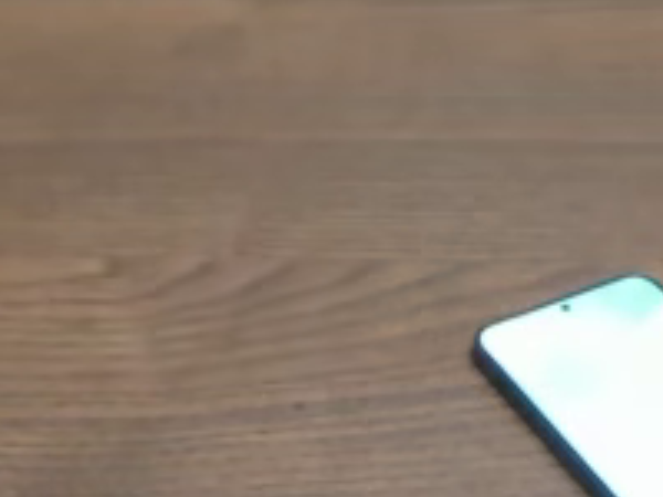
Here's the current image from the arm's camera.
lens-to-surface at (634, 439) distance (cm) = 32
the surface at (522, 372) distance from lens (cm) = 35
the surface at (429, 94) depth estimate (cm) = 52
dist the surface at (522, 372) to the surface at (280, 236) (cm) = 12
